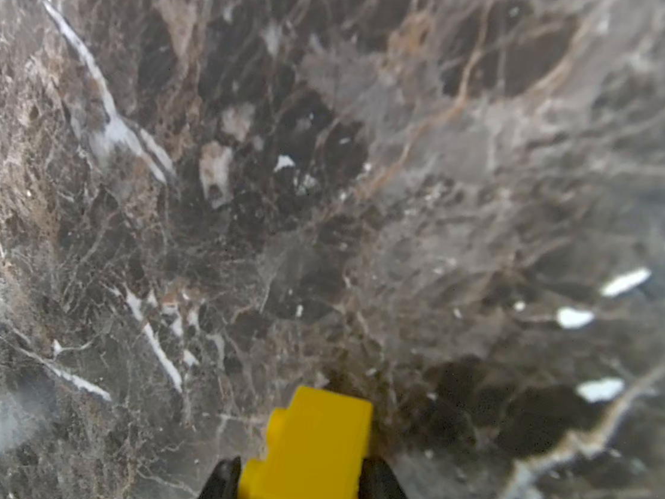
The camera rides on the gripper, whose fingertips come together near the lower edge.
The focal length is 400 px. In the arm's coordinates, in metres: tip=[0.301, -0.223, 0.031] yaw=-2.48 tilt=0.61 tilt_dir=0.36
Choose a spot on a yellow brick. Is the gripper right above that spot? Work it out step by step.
Yellow brick: at (307, 495)
Going straight down, the gripper lands at: (294, 474)
Gap right in the image ≈ 0.010 m
Gap up in the image ≈ 0.009 m (measured in the arm's xy plane; from this camera angle, the point appears below the landing spot)
Image right, in the arm's axes = (cos(yaw), sin(yaw)) = (cos(-2.48), sin(-2.48)) = (-0.789, -0.614)
Image up, in the arm's axes = (-sin(yaw), cos(yaw)) = (0.614, -0.789)
Move = gap right × image right + gap up × image up = 0.010 × (-0.789, -0.614) + 0.009 × (0.614, -0.789) = (-0.002, -0.013) m
Target = tip + move = (0.301, -0.223) + (-0.002, -0.013) = (0.299, -0.236) m
Distance to move = √((-0.002)² + (-0.013)²) = 0.013 m
Lined up (within 0.02 m)? 0.013 < 0.02, so yes
